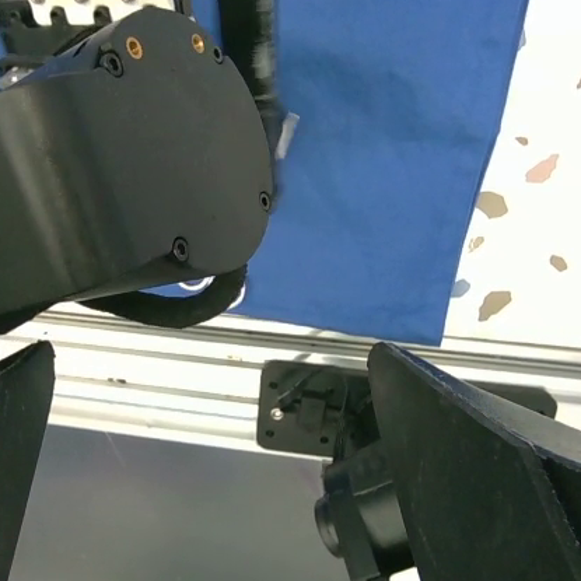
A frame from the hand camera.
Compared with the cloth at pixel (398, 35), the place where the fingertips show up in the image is lower.
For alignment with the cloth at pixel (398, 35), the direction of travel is right.
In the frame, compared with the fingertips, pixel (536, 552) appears lower.
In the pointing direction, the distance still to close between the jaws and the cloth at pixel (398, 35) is 0.232 m.
